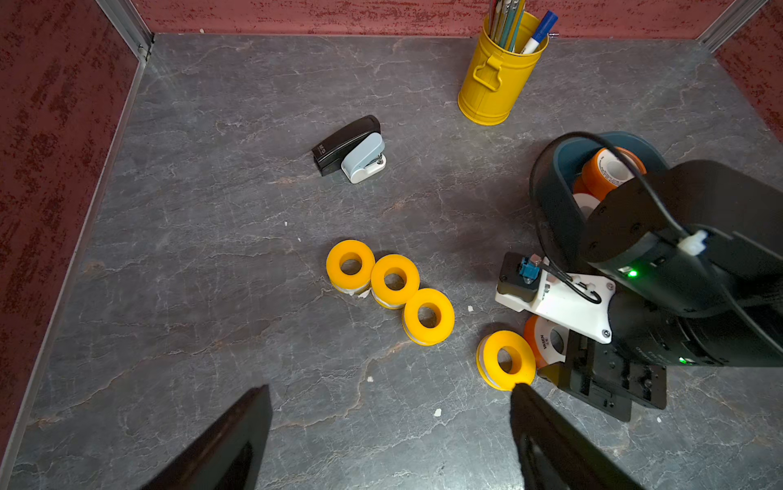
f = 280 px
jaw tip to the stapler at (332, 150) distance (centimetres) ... 33.2
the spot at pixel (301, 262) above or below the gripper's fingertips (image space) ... above
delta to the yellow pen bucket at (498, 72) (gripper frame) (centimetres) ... right 15.1, up 11.3, forward 37.0
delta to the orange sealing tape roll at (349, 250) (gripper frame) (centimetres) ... left 4.7, down 7.0, forward 23.0
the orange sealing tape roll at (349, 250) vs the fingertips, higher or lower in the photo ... higher
